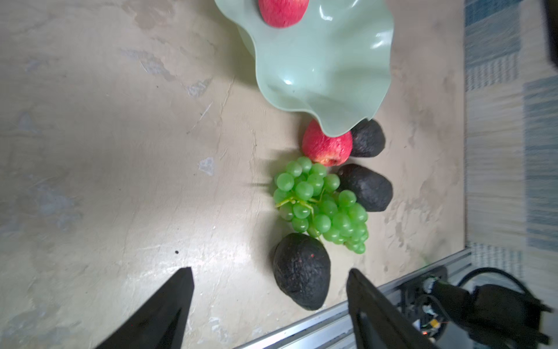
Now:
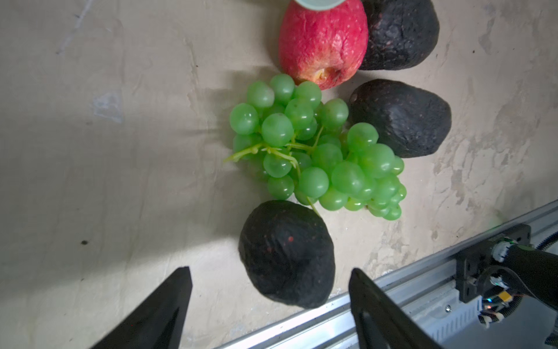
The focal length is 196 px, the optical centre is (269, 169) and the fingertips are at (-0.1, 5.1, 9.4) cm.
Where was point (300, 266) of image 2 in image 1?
[316, 273]
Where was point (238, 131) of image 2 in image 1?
[282, 189]
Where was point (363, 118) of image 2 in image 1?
[346, 186]
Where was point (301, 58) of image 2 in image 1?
[319, 152]
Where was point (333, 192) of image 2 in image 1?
[332, 230]
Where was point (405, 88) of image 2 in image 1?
[369, 172]
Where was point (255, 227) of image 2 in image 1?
[290, 247]
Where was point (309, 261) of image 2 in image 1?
[321, 270]
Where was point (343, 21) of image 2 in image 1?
[342, 140]
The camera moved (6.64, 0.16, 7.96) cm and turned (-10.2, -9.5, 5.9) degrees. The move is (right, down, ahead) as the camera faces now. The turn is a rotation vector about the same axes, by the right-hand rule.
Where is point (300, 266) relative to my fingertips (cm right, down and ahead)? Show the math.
Same point in image 1: (316, 273)
Lens distortion: small
Without the rotation = (316, 273) rotated by (10.2, 9.5, -5.9) degrees = (356, 229)
Disparity in x = 356 - 300 = 56 px
Pixels from centre = 356 - 269 = 87 px
Depth = (focal length * move right - pixels from centre * move ahead) / disparity = (196 * 6.64 - 87 * 7.96) / 56 = (1301.44 - 692.52) / 56 = 608.92 / 56 = 10.9 cm
Right of the camera: about 1.7 cm
Down from the camera: about 5.0 cm
From the fingertips = (right, down, depth) - fingertips = (1.7, 5.0, 10.9) - (-0.1, 5.1, 9.4) = (1.8, -0.1, 1.5) cm
Between the fingers? maybe
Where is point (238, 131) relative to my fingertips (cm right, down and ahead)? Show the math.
Same point in image 1: (282, 189)
Lens distortion: small
Without the rotation = (282, 189) rotated by (10.2, 9.5, -5.9) degrees = (316, 151)
Disparity in x = 316 - 238 = 78 px
Pixels from centre = 316 - 269 = 47 px
Depth = (focal length * move right - pixels from centre * move ahead) / disparity = (196 * 6.64 - 47 * 7.96) / 78 = (1301.44 - 374.12) / 78 = 927.32 / 78 = 11.9 cm
Right of the camera: about -1.9 cm
Down from the camera: about -2.1 cm
From the fingertips = (right, down, depth) - fingertips = (-1.9, -2.1, 11.9) - (-0.1, 5.1, 9.4) = (-1.8, -7.2, 2.5) cm
Between the fingers? no
